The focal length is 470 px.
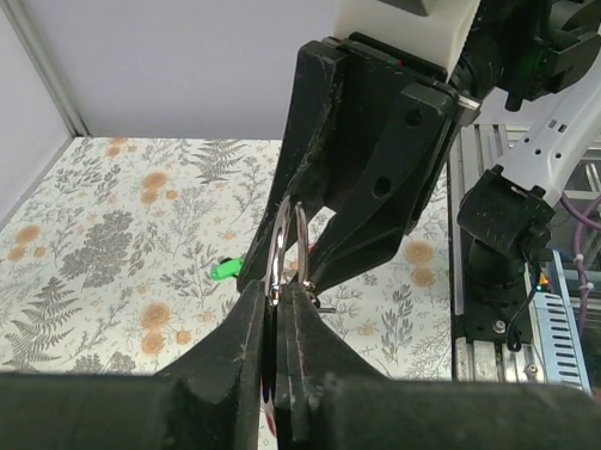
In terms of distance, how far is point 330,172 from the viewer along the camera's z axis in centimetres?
24.5

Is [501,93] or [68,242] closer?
[68,242]

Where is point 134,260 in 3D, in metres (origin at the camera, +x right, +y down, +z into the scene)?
(-0.242, 0.052, 0.665)

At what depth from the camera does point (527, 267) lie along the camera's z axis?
592 mm

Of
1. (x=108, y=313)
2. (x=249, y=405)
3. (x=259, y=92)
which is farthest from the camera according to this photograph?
(x=259, y=92)

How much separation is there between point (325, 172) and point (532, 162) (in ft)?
1.043

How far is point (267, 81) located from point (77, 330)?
1.645 ft

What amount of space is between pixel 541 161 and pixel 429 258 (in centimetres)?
19.7

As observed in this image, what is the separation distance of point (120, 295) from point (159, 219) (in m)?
0.145

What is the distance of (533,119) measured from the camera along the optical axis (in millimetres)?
779

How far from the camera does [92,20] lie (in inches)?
30.59

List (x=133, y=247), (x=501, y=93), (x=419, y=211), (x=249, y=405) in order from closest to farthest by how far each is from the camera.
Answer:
1. (x=249, y=405)
2. (x=419, y=211)
3. (x=133, y=247)
4. (x=501, y=93)

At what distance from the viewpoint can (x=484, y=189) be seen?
491 millimetres

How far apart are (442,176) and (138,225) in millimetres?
478

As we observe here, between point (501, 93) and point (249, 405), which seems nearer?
point (249, 405)

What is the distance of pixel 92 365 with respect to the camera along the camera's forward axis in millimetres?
554

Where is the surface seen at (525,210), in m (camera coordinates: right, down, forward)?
(0.220, -0.014, 0.463)

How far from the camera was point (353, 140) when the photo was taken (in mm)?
228

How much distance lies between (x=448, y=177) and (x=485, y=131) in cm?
13.1

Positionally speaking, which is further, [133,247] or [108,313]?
[133,247]

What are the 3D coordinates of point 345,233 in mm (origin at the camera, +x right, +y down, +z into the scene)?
(20, 4, 213)

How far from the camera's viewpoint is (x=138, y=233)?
2.309 ft

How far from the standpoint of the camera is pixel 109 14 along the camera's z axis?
766 mm
